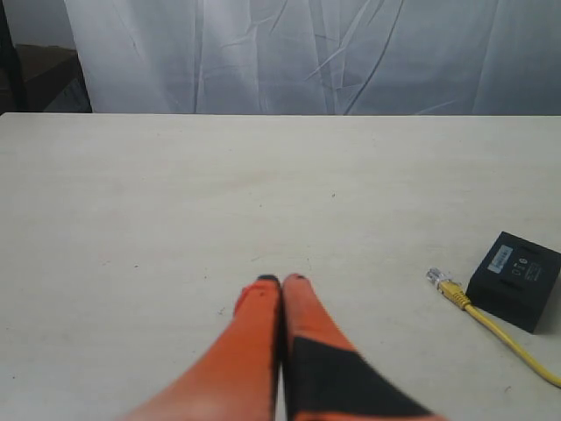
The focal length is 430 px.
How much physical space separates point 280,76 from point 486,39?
366mm

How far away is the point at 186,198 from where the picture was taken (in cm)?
48.7

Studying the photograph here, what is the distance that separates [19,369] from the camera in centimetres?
30.7

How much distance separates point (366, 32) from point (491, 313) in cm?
55.4

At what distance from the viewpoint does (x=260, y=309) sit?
95 mm

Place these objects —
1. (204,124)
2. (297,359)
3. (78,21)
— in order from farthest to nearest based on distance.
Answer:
(78,21)
(204,124)
(297,359)

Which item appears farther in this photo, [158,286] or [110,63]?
[110,63]

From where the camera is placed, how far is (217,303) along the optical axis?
35.8 cm

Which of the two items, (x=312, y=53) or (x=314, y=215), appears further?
(x=312, y=53)

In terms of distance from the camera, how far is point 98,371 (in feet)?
1.006

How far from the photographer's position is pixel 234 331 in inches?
3.36

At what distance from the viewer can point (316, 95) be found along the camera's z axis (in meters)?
0.816

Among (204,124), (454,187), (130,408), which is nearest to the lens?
(130,408)

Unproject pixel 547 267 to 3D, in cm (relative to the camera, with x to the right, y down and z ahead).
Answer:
(21.9, 6.3, 35.6)

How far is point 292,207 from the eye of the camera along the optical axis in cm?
47.5

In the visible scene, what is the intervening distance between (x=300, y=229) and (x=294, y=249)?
0.104ft

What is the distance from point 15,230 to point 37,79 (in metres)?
0.470

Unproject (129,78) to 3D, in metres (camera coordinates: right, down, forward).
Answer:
(-0.266, -0.200, 0.771)

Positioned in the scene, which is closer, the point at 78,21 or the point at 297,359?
the point at 297,359

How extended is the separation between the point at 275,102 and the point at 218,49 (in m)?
0.141

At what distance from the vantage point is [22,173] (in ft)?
1.731

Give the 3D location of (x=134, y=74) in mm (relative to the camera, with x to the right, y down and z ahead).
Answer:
(-255, -207, 768)

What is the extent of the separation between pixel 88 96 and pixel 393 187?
58.2 cm
